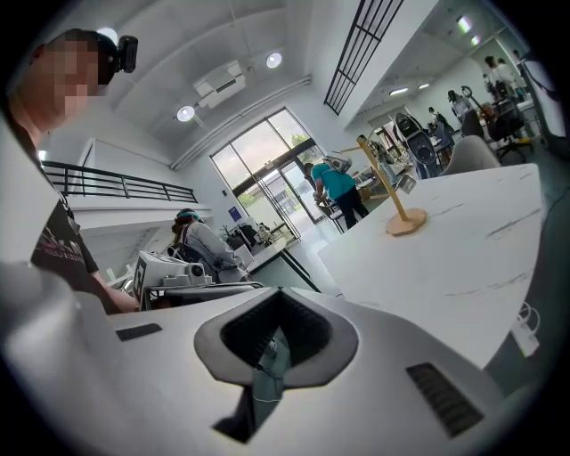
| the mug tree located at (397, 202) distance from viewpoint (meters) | 0.4 |
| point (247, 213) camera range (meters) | 4.5 |
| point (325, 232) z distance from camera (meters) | 3.6 |
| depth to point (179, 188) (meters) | 3.6 |
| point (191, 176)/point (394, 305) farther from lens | point (191, 176) |
